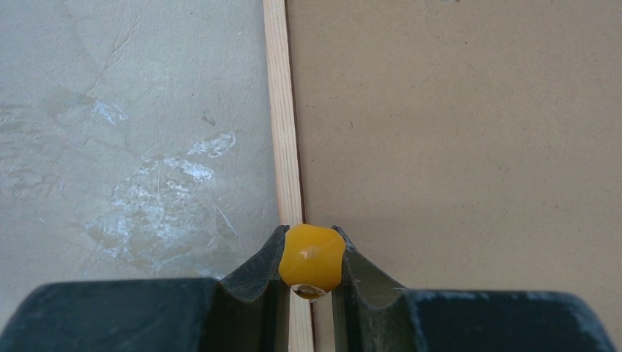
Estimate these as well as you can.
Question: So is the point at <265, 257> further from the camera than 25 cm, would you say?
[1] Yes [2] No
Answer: 2

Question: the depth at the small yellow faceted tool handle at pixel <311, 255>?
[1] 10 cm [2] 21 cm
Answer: 1

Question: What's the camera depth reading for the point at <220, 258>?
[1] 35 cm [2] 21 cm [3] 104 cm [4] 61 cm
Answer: 2

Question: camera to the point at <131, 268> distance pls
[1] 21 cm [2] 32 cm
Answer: 1

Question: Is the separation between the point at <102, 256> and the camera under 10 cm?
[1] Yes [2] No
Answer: 2

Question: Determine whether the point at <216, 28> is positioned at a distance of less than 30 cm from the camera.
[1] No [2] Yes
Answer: 2

